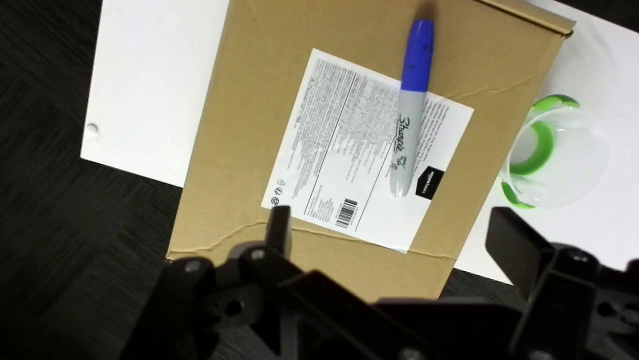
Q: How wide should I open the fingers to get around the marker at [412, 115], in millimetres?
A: Best guess: 19 millimetres.
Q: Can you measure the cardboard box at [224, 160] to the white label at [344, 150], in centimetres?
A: Roughly 10 centimetres in a straight line.
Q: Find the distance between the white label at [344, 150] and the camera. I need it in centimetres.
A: About 31 centimetres from the camera.
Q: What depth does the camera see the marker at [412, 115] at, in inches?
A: About 11 inches.
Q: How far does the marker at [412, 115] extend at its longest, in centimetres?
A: 14 centimetres.
